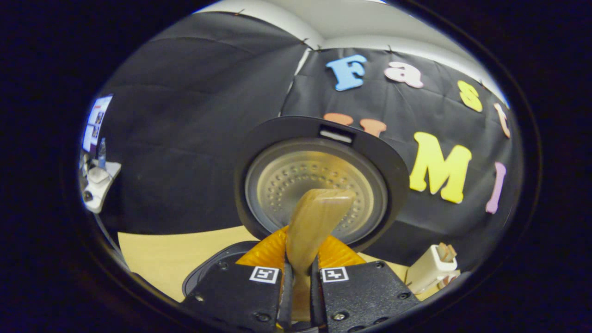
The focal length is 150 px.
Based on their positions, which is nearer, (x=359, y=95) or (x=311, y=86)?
(x=359, y=95)

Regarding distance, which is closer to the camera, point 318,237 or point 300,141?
point 318,237

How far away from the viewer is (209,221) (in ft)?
2.444

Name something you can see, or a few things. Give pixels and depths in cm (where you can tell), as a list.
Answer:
- wooden spoon (319,217): 7.6 cm
- white chopstick holder (432,268)

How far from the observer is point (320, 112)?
766mm

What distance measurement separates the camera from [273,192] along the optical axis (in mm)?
167

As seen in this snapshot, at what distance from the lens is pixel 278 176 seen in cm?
15.9

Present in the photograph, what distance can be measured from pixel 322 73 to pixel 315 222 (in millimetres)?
1061

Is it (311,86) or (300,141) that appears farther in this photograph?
(311,86)

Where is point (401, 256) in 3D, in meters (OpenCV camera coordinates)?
(0.474, 0.452, 0.441)

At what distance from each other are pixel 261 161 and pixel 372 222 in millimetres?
149

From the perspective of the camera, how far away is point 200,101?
64.1 cm

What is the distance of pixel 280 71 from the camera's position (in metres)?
0.797

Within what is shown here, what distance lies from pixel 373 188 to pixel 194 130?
0.903 m

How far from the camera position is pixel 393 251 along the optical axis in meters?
0.471

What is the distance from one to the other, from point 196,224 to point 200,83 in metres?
0.946

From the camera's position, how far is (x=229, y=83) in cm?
68.1

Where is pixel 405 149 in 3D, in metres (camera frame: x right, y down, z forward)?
(0.497, -0.108, 0.546)
